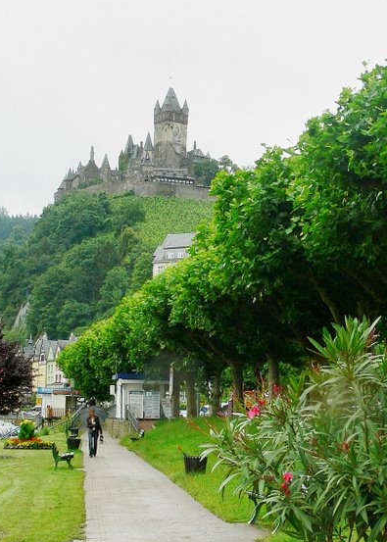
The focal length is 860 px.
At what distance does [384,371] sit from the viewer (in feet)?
17.4

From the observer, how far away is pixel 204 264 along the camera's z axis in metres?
30.0

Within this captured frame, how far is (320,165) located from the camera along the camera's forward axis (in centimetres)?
1472

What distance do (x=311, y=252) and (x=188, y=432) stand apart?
711 inches

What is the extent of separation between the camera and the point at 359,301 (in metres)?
21.5

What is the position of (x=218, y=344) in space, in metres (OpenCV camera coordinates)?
(1.09, 3.16, 36.87)

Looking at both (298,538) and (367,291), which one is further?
(367,291)

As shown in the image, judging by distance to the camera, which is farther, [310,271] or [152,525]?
[310,271]

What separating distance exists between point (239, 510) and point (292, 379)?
32.5ft

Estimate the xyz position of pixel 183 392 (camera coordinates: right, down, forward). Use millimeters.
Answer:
(-821, 10239, 72003)

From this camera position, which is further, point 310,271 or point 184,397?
point 184,397

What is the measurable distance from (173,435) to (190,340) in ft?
14.9

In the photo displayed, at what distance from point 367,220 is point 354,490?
10699mm

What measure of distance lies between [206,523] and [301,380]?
9.30m

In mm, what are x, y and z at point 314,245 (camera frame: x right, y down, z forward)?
(2397, -496, 17314)

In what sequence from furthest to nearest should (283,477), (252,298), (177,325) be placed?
(177,325) > (252,298) > (283,477)

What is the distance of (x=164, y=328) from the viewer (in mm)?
39492

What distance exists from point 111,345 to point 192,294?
1527 inches

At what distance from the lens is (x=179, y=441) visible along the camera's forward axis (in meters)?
33.2

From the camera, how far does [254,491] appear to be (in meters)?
5.36

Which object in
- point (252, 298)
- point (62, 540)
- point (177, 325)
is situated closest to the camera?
point (62, 540)

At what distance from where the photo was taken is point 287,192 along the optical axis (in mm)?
19139

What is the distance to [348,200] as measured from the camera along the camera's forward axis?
15140 mm
